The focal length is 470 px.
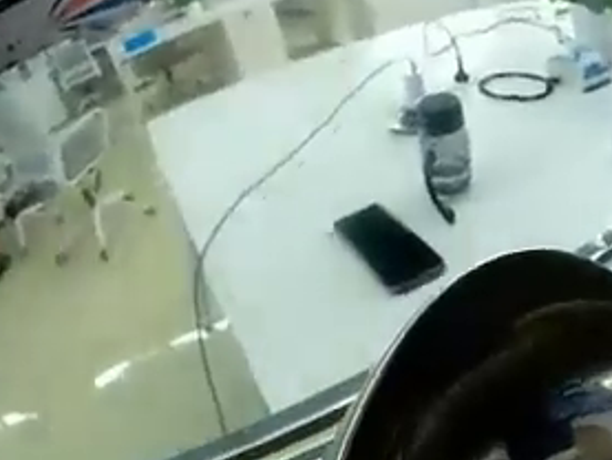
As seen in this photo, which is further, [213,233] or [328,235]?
[213,233]

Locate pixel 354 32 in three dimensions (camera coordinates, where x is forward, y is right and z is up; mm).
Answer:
(4082, 465, 1846)

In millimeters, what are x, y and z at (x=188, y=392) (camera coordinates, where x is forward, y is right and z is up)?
(1552, -414, -570)

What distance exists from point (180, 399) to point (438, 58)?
1.370 metres

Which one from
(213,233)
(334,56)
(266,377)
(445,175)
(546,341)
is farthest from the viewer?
(334,56)

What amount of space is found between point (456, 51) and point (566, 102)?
1.440 ft

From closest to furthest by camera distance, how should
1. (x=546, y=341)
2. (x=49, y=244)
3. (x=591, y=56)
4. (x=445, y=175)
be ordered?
(x=546, y=341) < (x=445, y=175) < (x=591, y=56) < (x=49, y=244)

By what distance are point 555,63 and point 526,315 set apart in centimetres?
95.0

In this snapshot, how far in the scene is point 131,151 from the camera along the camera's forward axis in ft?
11.763

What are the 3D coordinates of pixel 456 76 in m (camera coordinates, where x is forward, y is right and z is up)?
(0.991, 0.342, 0.354)

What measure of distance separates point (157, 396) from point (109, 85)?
4.232 meters

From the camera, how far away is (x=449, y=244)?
1.842ft

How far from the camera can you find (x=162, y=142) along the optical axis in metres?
1.123

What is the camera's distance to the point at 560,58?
0.868 meters

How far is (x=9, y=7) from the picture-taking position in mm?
4089

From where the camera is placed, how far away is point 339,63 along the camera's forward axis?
51.04 inches

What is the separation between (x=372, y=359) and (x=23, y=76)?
537.6 centimetres

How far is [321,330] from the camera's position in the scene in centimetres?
49.6

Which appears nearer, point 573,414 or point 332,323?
point 573,414

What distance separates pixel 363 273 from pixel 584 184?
14.14 inches

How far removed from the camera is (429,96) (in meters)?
0.604

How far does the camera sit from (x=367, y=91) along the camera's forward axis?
1047mm

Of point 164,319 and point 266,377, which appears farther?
point 164,319
